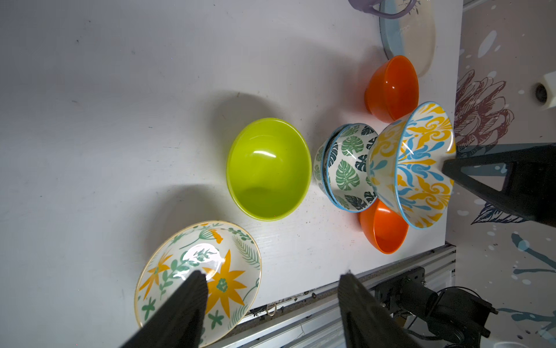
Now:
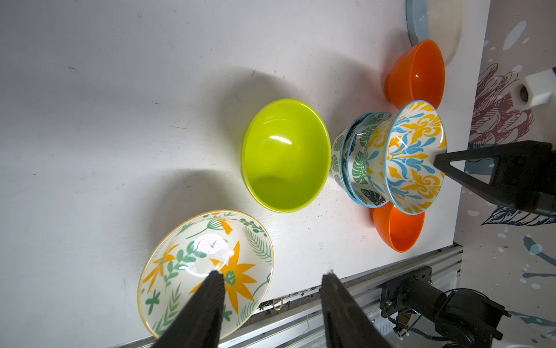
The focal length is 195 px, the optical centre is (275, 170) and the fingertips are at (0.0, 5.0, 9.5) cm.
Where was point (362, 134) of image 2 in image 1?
[343, 144]
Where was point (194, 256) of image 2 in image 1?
[187, 265]
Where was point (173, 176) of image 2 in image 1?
[166, 192]
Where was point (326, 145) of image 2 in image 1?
[306, 156]
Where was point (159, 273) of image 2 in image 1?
[154, 281]
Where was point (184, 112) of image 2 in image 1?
[174, 133]
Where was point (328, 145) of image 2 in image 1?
[308, 157]
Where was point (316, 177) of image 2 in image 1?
[299, 186]
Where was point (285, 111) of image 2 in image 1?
[268, 128]
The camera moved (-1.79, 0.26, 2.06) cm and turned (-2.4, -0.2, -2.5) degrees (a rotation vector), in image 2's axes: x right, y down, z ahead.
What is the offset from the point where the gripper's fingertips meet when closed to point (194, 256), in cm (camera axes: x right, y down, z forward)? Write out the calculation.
In image 1: (187, 265)
Lens distortion: small
Without the rotation = (187, 265) rotated by (2.4, 0.2, 2.5) degrees = (186, 251)
Parallax in x = 186 − 194 = -8 px, too small to triangulate
Depth ≈ 21.4 cm
Right of the camera ≈ -8.9 cm
Down from the camera ≈ 8.8 cm
Offset = (right, down, depth) − fingertips = (-8.9, 8.8, 21.4) − (0.0, 5.0, 9.5) = (-8.9, 3.8, 11.9) cm
Between the fingers? no
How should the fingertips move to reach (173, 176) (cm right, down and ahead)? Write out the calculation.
In image 1: (166, 192)
Lens distortion: small
Without the rotation = (166, 192) rotated by (2.4, 0.2, 2.5) degrees = (167, 179)
Parallax in x = 167 − 173 = -6 px, too small to triangulate
Depth ≈ 20.3 cm
Right of the camera = (x − centre x) × depth ÷ focal length = (173 − 275) × 20.3 ÷ 195 = -10.6 cm
Down from the camera = (y − centre y) × depth ÷ focal length = (176 − 170) × 20.3 ÷ 195 = 0.6 cm
Offset = (right, down, depth) − fingertips = (-10.6, 0.6, 20.3) − (0.0, 5.0, 9.5) = (-10.6, -4.4, 10.8) cm
Between the fingers? no
